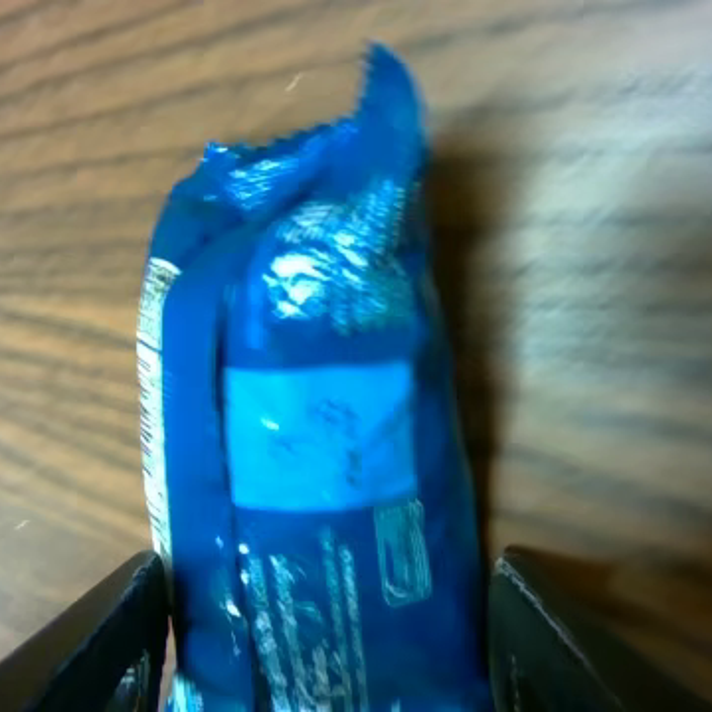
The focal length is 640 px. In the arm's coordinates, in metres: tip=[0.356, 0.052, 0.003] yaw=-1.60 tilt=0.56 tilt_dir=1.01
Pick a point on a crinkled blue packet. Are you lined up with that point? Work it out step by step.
Crinkled blue packet: pixel (311, 503)
Going straight down, the gripper lands at: (322, 588)
Gap right in the picture ≈ 0.004 m
Gap up in the picture ≈ 0.019 m
Picture right, in the arm's axes = (cos(yaw), sin(yaw)) = (cos(-1.60), sin(-1.60)) = (-0.029, -1.000)
Picture up, in the arm's axes = (-sin(yaw), cos(yaw)) = (1.000, -0.029)
Move = gap right × picture right + gap up × picture up = 0.004 × (-0.029, -1.000) + 0.019 × (1.000, -0.029) = (0.019, -0.005) m
Goal = tip + move = (0.356, 0.052) + (0.019, -0.005) = (0.375, 0.047) m
Distance to move = √(0.019² + (-0.005)²) = 0.01965 m
Lined up (within 0.02 m)? 0.01965 < 0.02, so yes
